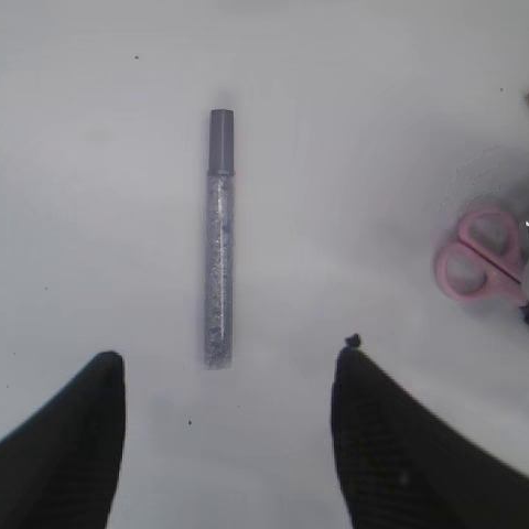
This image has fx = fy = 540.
What is the maximum extent of the silver glitter pen in centimeters?
12.8 centimetres
Tell me if the silver glitter pen is wider than 3.2 centimetres.
No
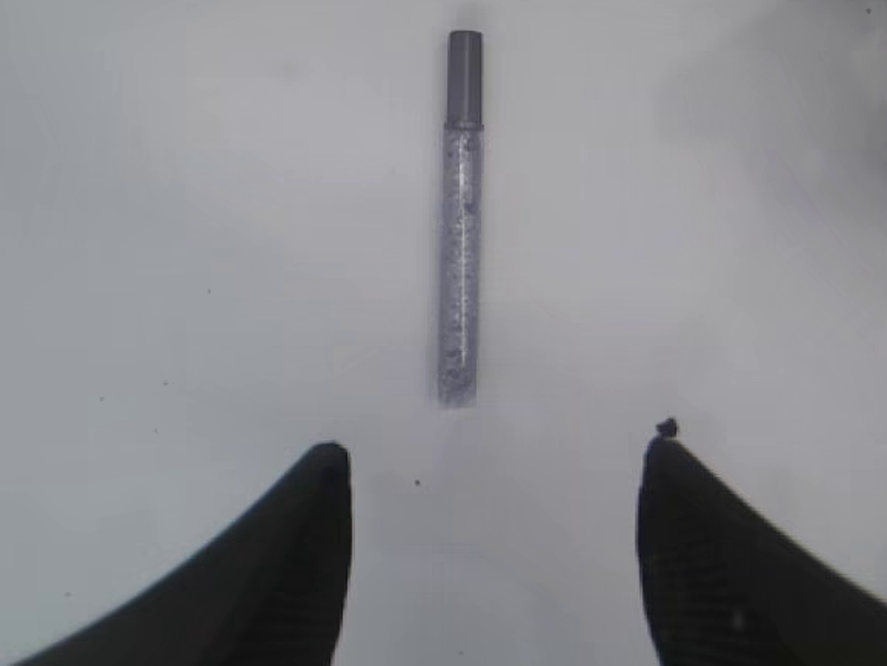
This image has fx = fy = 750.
What is the maximum extent of the slim silver glitter pen in centimeters?
12.9 centimetres
